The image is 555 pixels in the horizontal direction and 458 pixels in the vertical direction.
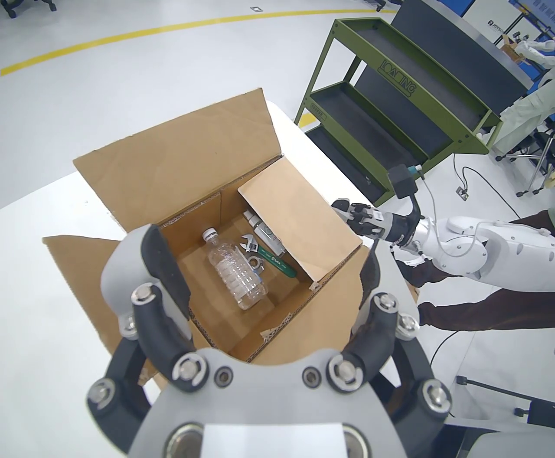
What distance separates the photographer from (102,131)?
120.3 centimetres

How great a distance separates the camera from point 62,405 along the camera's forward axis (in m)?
0.314

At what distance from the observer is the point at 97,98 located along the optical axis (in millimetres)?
1285

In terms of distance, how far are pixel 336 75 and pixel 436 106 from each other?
5.790ft

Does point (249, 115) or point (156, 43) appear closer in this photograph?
point (249, 115)

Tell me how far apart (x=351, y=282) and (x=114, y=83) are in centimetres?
195.1

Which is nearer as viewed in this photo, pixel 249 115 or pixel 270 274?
pixel 249 115

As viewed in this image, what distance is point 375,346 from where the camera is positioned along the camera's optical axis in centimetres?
6.5

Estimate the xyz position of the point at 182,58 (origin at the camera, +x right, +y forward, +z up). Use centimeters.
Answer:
(-71.7, 161.8, 142.2)

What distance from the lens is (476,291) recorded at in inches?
55.20

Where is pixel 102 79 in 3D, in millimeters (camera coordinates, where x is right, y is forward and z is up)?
(-1181, 1354, 1079)

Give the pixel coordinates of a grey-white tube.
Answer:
(265,232)

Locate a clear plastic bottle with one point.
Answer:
(233, 270)

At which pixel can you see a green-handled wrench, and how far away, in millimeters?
(268,258), 486 millimeters

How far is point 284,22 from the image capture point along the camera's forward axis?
88.99 inches

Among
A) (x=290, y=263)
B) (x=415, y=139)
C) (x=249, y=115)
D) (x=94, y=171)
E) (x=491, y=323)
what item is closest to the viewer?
(x=94, y=171)

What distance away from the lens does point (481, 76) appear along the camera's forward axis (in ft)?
2.800

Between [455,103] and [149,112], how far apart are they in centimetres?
169.1

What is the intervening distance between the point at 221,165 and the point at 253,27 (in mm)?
2674

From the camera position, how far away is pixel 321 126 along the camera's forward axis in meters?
1.434
